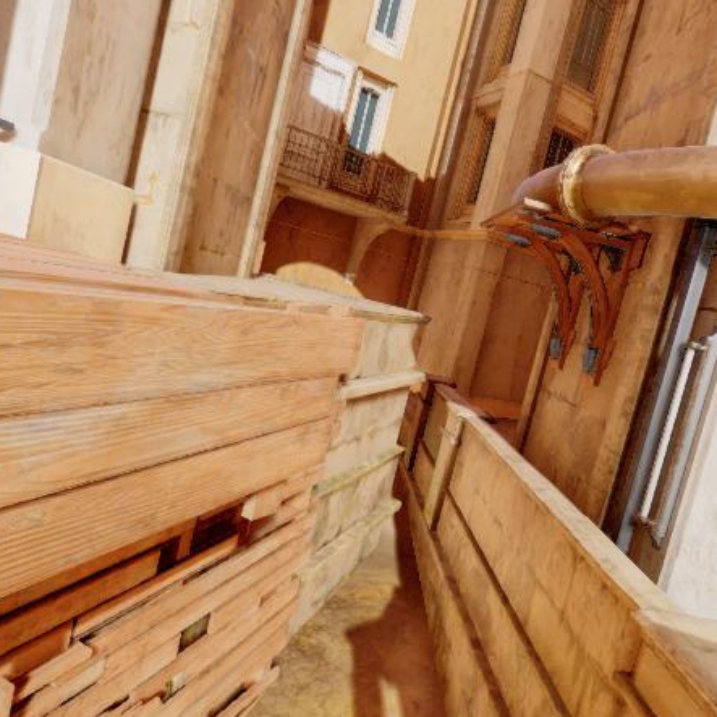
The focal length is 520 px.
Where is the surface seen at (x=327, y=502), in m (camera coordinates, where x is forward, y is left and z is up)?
(6.47, 0.33, -1.73)

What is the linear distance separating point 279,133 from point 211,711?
6.29 meters

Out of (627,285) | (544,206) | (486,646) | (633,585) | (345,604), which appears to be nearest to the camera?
(633,585)

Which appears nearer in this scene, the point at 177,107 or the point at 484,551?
the point at 177,107

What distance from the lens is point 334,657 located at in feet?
21.1

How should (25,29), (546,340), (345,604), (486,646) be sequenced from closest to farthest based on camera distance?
(25,29)
(486,646)
(546,340)
(345,604)

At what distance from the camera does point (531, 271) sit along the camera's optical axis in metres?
13.2

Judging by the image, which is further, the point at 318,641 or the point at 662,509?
the point at 318,641

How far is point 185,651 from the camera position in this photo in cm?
435

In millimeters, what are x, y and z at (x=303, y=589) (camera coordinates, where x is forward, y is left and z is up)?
(6544, 618, -2789)

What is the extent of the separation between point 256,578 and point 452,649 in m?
2.73

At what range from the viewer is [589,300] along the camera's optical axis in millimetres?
5066

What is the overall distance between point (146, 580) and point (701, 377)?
4.24 m

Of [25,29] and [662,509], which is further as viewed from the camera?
[662,509]

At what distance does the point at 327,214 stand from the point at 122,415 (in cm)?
1352

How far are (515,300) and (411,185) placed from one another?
3993 millimetres

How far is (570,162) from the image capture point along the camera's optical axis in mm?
4289

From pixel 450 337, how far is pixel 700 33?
9.04m

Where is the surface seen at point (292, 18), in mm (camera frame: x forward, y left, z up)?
(6180, 768, 4097)

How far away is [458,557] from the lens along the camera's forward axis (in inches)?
258

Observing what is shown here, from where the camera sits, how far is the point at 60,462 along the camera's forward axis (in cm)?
114

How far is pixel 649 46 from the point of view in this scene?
5497 millimetres

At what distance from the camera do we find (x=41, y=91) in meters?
2.95
